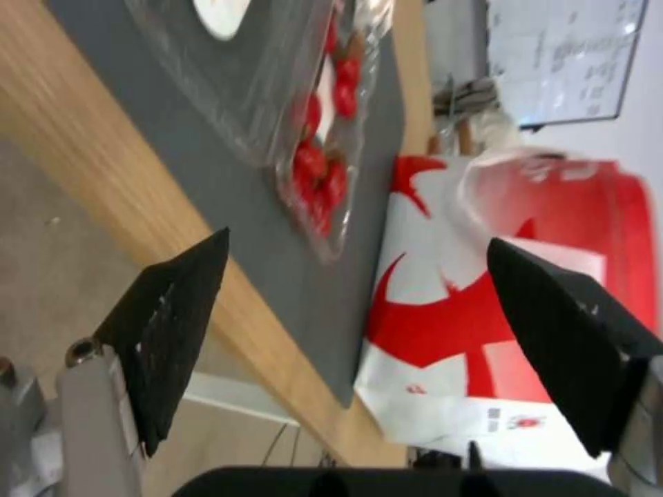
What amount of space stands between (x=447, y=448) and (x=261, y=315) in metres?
0.289

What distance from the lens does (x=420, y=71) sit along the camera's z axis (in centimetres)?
70.8

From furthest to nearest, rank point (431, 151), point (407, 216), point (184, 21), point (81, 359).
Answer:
1. point (431, 151)
2. point (407, 216)
3. point (184, 21)
4. point (81, 359)

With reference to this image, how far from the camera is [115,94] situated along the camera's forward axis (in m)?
0.145

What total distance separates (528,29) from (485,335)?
288.5 centimetres

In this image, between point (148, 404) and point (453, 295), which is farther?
point (453, 295)

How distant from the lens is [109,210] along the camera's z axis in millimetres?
144

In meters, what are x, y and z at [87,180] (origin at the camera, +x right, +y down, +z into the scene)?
(-0.098, -0.021, 0.135)

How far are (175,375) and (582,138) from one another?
3.522 m

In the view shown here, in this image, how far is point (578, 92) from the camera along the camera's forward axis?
263.1cm

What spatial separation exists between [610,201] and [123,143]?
381mm

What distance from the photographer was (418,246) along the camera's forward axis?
0.426 meters

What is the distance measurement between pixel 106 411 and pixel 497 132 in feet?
7.258

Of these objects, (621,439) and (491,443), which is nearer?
(621,439)

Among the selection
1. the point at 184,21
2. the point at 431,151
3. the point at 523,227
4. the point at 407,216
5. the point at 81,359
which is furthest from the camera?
the point at 431,151

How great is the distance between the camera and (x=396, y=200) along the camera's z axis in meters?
0.493

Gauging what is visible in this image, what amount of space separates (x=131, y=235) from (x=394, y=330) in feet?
0.985

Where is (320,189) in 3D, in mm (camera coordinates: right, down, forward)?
(-7, -38, 284)

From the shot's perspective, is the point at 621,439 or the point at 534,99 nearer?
the point at 621,439

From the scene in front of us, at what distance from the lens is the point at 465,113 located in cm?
204.3

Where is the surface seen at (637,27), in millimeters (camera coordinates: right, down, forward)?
(2108, -1142, 2278)

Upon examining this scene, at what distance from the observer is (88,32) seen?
0.442 feet

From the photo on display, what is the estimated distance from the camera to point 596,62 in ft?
8.109
